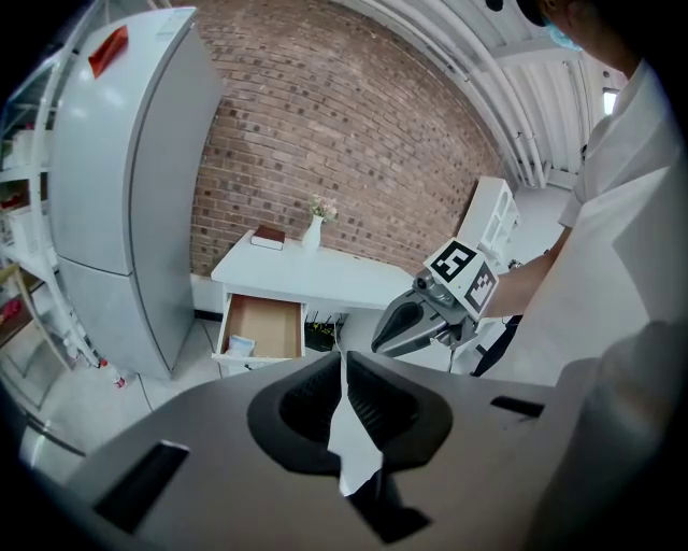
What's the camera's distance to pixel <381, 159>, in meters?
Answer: 1.057 m
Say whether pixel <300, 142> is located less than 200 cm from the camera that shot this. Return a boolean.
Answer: true
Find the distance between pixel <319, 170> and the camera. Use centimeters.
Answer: 97.5 cm
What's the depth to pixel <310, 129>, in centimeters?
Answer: 82.5 cm
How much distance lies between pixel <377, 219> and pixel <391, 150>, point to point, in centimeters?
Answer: 55.9 cm
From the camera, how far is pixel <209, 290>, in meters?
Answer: 1.041 m
